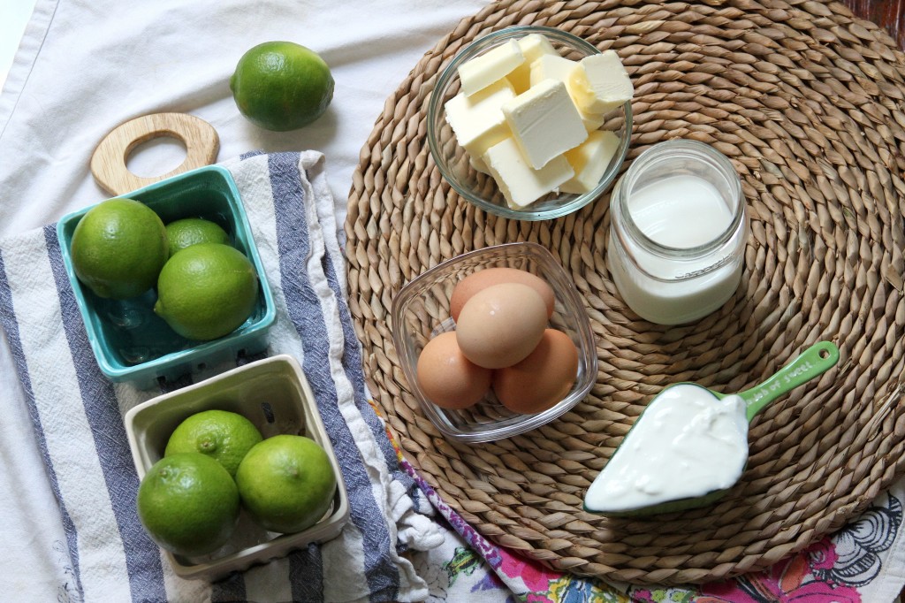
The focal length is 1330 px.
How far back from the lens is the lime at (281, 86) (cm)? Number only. 81.3
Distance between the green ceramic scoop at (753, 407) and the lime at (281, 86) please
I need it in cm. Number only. 33.9
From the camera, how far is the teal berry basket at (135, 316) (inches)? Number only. 31.4
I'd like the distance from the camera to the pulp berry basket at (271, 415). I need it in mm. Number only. 799
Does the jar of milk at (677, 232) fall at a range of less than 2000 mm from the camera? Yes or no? Yes.
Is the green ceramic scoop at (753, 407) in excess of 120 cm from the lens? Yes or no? No.
